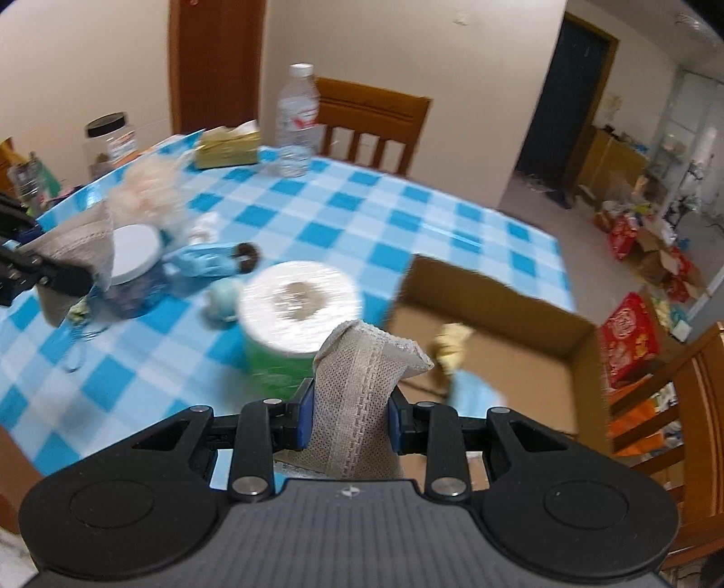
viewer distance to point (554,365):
14.9 inches
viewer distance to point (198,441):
2.8 inches
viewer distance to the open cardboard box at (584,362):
13.5 inches
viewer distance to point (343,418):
4.8 inches
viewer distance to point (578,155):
110.8 inches
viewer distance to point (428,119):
72.2 inches
